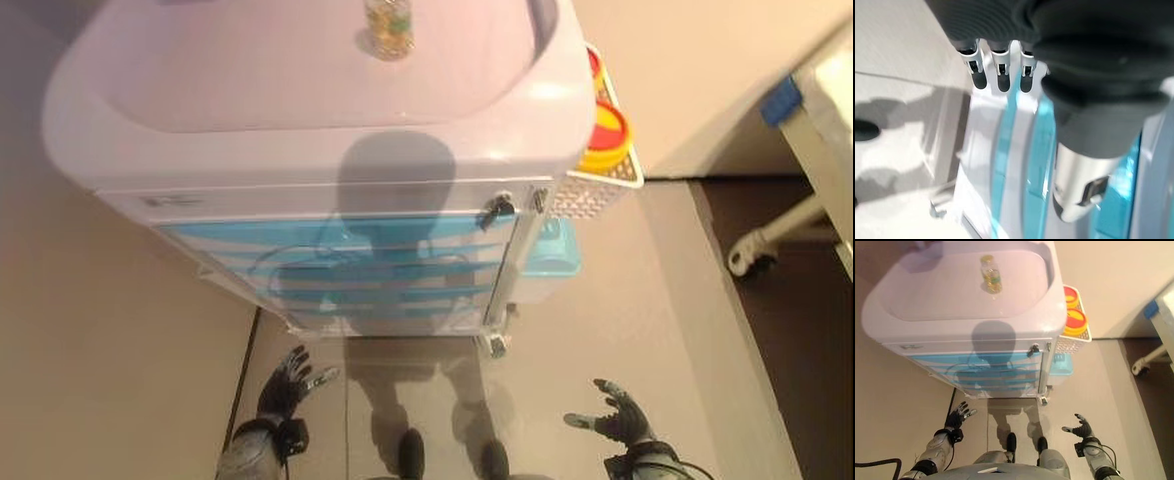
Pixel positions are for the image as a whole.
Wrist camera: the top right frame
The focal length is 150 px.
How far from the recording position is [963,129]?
0.709m

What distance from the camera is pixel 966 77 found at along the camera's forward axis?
691 mm

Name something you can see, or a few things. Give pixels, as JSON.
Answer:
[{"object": "drawer fronts", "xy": [1042, 164]}]
